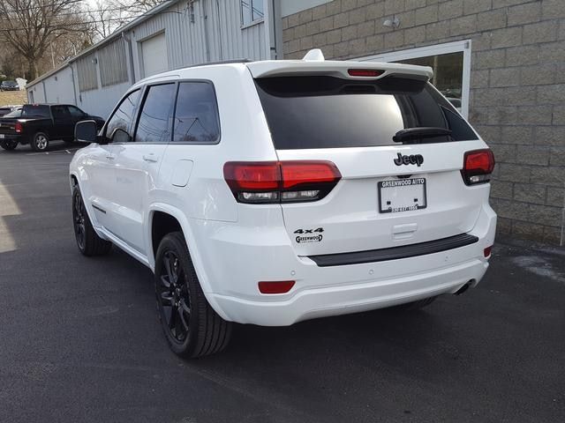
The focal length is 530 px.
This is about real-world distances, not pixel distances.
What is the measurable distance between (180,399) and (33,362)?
1146mm

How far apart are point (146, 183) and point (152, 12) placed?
1597cm

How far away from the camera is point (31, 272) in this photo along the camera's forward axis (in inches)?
215

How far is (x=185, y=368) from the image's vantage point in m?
3.34

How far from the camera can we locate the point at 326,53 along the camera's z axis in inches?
358

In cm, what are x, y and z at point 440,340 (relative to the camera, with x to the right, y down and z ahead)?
(109, 90, 369)

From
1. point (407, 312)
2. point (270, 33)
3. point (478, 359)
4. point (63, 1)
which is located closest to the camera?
point (478, 359)

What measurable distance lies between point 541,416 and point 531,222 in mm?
3758

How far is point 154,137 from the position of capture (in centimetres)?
390

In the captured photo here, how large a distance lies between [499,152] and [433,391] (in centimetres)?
414

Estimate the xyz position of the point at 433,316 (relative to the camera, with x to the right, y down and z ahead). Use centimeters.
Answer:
(116, 81, 410)

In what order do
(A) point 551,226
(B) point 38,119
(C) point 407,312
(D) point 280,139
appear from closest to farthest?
(D) point 280,139 < (C) point 407,312 < (A) point 551,226 < (B) point 38,119

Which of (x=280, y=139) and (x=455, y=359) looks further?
(x=455, y=359)

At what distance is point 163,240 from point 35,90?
5303 cm

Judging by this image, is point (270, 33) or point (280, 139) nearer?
point (280, 139)

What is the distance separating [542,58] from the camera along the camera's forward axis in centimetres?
575

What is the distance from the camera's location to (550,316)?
4082mm

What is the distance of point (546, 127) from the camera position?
582 cm

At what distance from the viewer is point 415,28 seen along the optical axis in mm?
7230

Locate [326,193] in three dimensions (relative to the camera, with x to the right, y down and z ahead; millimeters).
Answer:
(224, -93, 2727)

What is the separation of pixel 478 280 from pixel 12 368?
300cm

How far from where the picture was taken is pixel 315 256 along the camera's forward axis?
2750 millimetres
